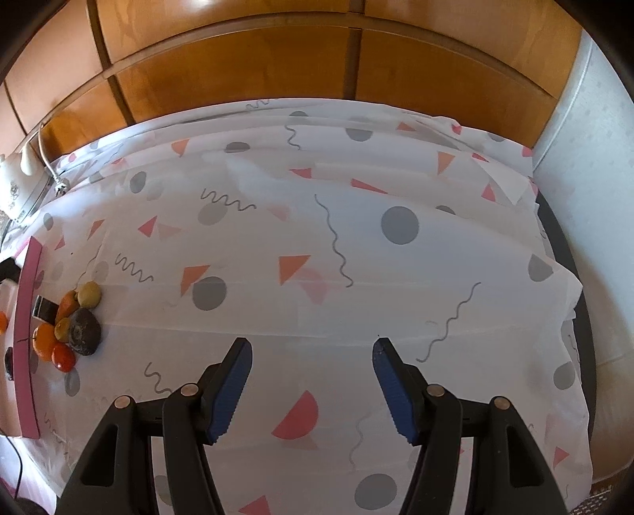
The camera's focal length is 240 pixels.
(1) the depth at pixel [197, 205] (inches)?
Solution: 8.9 inches.
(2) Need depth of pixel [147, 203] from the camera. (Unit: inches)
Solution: 9.1 inches.
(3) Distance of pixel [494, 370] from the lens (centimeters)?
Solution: 15.1 centimeters.
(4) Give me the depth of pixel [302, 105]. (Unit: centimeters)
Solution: 28.7 centimeters.
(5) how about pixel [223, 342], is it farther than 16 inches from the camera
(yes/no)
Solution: No.
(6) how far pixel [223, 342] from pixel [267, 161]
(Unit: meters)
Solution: 0.181 meters.
